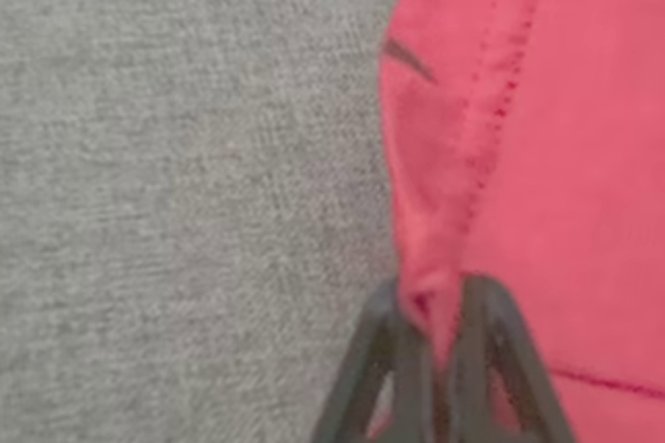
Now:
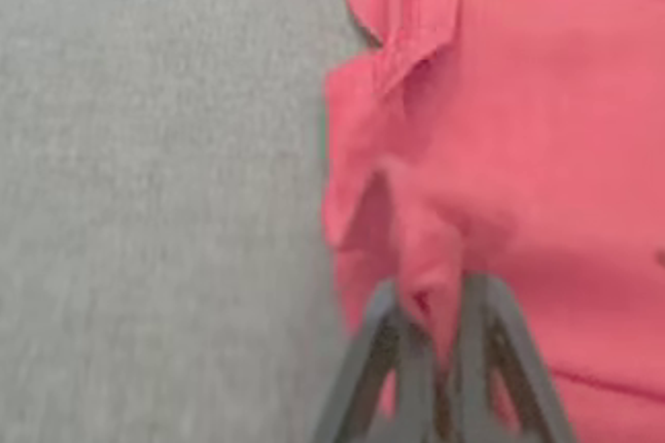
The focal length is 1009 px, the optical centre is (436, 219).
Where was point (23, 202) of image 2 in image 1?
out of view
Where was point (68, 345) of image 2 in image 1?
out of view
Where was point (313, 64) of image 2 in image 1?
out of view
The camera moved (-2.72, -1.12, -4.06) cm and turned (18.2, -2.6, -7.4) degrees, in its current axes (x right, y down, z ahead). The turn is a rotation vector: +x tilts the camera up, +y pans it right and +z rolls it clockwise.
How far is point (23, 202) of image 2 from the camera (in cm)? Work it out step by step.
Same point in image 1: out of view, so can't triangulate
Depth: about 20.1 cm
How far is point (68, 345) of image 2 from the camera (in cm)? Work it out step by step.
Same point in image 1: out of view, so can't triangulate
Depth: about 17.8 cm
